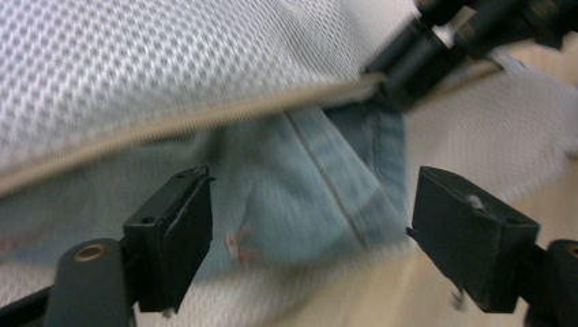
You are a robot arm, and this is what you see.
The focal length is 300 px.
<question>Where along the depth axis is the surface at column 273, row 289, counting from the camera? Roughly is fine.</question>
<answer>~5 inches</answer>
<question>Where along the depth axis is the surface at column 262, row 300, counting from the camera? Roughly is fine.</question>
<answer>~5 inches</answer>
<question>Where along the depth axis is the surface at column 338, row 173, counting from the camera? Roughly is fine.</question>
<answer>~6 inches</answer>
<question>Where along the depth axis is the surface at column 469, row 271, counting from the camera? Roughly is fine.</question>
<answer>~3 inches</answer>
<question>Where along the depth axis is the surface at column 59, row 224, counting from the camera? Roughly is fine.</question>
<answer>~4 inches</answer>
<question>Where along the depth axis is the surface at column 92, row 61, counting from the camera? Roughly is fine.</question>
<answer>~4 inches</answer>
